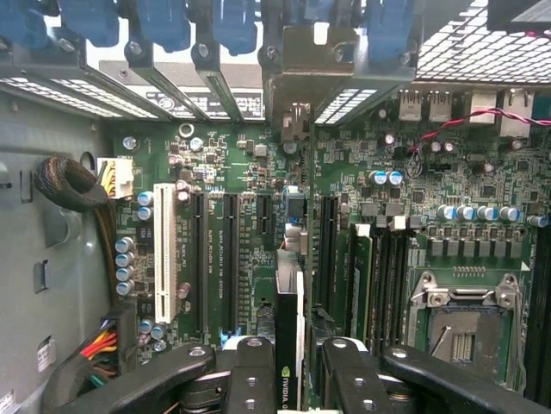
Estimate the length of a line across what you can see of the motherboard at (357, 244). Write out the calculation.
Actual size: about 27.2 cm
Endpoints: (117, 228), (532, 257)
Size in pixels = sqrt((532 - 117)^2 + (257 - 228)^2) = 416 px
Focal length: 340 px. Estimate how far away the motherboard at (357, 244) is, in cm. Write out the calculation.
Depth = focal length * actual size / size in pixels = 340 * 27.2 / 416 = 22.2 cm
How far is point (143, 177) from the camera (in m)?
0.213
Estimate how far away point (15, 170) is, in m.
0.141
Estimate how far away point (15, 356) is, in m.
0.145
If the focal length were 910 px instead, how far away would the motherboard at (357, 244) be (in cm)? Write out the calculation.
Depth = focal length * actual size / size in pixels = 910 * 27.2 / 416 = 59.5 cm
